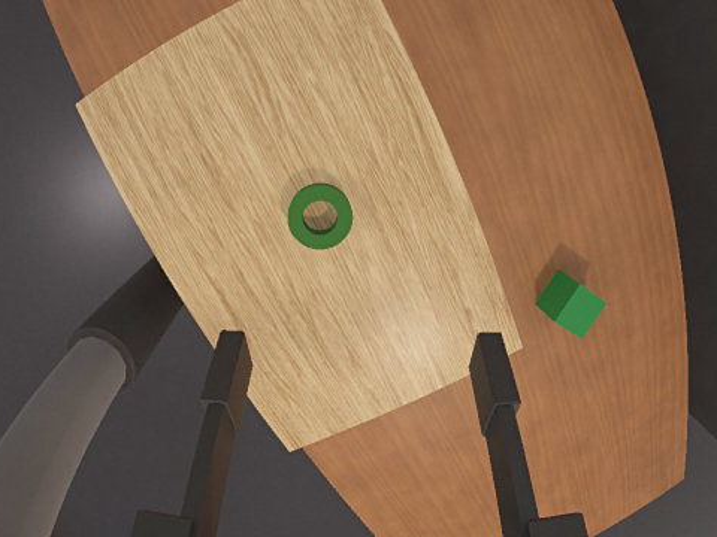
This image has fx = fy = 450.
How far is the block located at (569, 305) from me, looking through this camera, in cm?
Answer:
42.3
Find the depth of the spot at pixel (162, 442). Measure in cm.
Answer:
152.7
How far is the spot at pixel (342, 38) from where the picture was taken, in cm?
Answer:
36.6
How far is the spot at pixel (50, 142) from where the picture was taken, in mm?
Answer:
1137
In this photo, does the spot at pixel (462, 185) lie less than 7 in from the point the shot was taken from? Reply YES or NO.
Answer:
NO.
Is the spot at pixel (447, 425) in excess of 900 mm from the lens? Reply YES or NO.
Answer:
NO.
